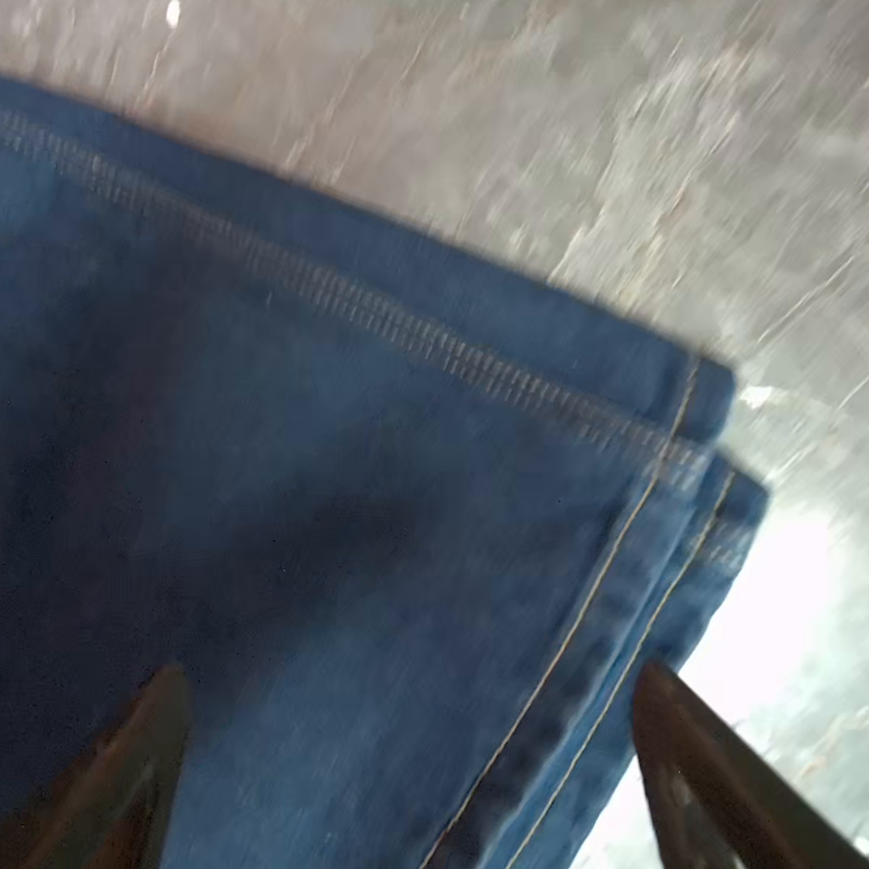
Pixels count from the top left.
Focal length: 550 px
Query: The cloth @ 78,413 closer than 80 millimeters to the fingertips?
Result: no
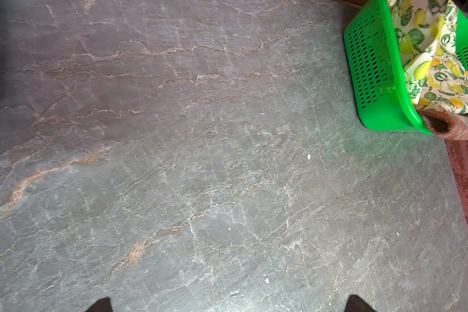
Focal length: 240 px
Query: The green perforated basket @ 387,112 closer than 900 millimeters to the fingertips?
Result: yes
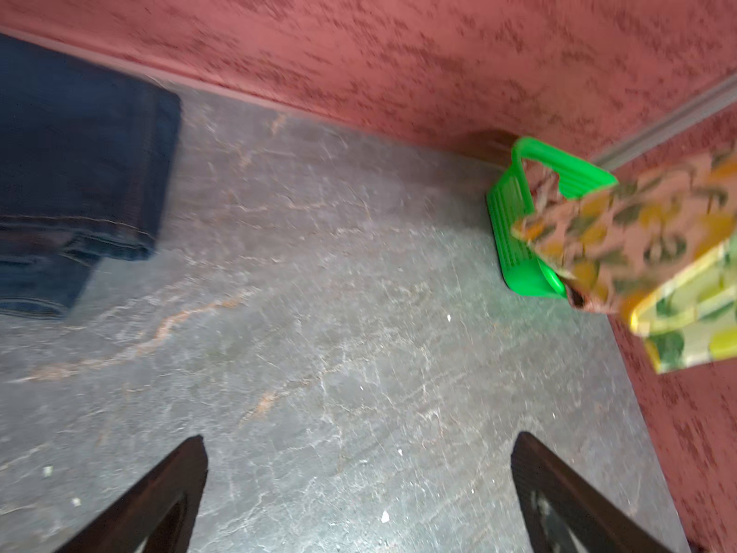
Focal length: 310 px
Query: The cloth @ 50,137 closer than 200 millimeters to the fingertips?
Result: no
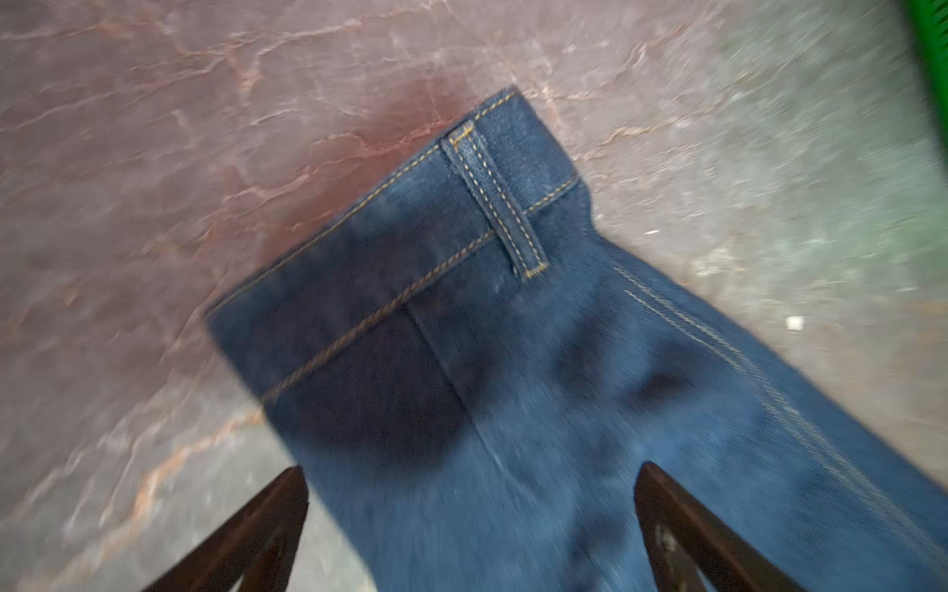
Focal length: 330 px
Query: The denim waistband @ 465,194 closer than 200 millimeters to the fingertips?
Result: yes
